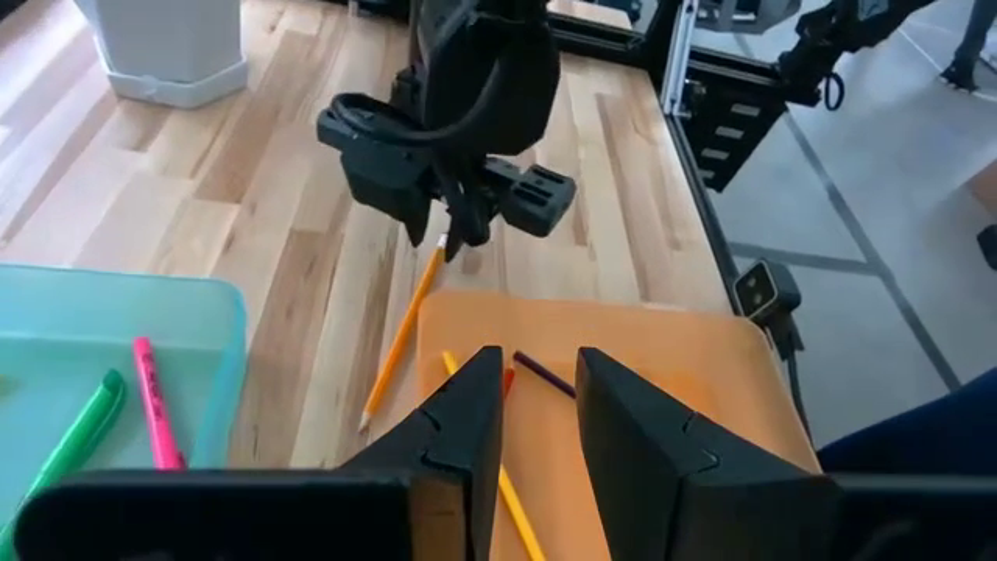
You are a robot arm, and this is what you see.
1. If the picture were rotated 90 degrees to the left, would the dark pencil located at column 521, row 357 sit above or below the green pen located at column 91, row 426?
above
2. From the viewpoint of someone facing the lens, which side is the dark pencil located at column 521, row 357 on when compared to the magenta pink pen located at column 167, row 454, left or right?
left
3. Which side of the orange pencil located at column 399, row 342, right or left from the camera's view, can a gripper come in from sideways with no risk of bumping the magenta pink pen located at column 167, row 454?
right
4. If you trim the photo inward from its right edge, which gets cut off first, the green pen located at column 91, row 426 or the orange pencil located at column 399, row 342?
the orange pencil
